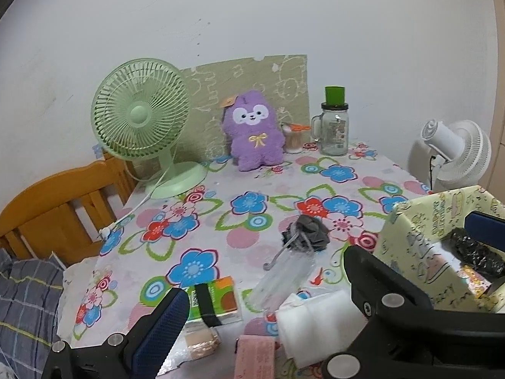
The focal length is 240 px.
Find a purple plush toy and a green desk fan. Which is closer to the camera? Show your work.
Purple plush toy: pixel (249, 120), depth ≈ 54.1 cm
Green desk fan: pixel (141, 104), depth ≈ 33.9 cm
Comparison: 33.9 < 54.1
Answer: green desk fan
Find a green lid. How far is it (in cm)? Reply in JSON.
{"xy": [335, 94], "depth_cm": 52.2}
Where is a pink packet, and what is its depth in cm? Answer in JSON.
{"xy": [254, 369], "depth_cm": 19.9}
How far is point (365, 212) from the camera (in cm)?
40.4
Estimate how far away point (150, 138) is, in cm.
39.1
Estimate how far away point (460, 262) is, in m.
0.27
